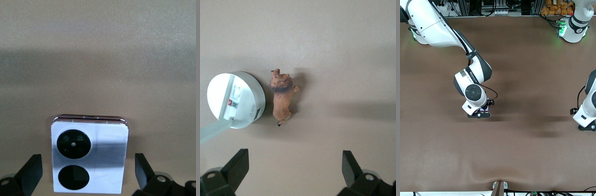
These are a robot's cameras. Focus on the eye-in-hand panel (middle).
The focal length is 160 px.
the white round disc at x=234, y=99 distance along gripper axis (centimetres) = 16.8
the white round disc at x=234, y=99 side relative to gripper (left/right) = left
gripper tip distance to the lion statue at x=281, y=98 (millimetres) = 119
